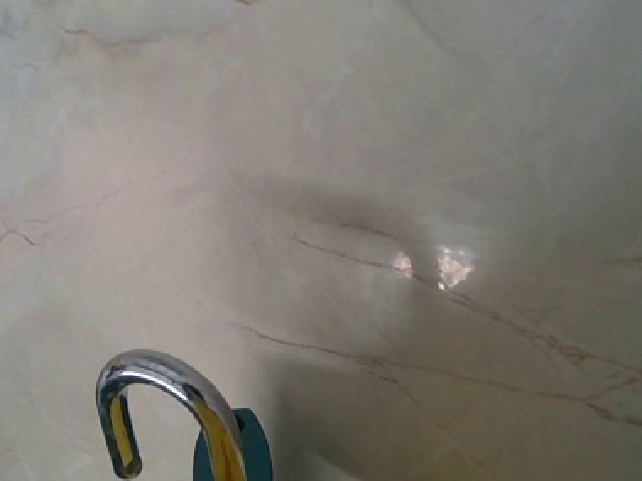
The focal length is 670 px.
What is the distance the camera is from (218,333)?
0.368 feet

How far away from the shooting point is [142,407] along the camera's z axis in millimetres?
138

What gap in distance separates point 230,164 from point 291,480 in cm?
5.5

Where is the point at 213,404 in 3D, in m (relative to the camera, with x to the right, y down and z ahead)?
(-0.014, 0.022, 0.085)

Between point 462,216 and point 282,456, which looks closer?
point 462,216

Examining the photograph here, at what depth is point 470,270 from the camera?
7.9 centimetres

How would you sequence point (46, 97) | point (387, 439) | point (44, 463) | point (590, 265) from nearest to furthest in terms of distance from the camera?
1. point (590, 265)
2. point (387, 439)
3. point (46, 97)
4. point (44, 463)

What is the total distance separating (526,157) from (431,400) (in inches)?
1.35

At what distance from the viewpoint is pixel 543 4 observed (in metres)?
0.066

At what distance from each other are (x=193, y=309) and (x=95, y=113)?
3.9cm

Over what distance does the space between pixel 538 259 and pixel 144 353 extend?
0.051m

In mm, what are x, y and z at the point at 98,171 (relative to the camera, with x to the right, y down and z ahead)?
(-41, -13, 120)

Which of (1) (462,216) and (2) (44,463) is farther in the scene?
(2) (44,463)

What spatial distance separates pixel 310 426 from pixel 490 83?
60 mm

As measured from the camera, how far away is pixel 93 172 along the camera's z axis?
4.77 inches

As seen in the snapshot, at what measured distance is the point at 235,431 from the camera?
8.8 cm

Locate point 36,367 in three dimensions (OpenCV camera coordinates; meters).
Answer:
(-0.077, 0.034, 0.169)

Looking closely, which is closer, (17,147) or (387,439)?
(387,439)

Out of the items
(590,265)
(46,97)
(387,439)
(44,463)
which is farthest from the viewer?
(44,463)

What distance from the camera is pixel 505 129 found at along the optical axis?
0.234 feet

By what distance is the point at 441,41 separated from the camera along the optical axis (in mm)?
72

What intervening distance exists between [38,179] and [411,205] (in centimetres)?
9.0

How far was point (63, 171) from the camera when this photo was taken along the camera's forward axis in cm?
12.8
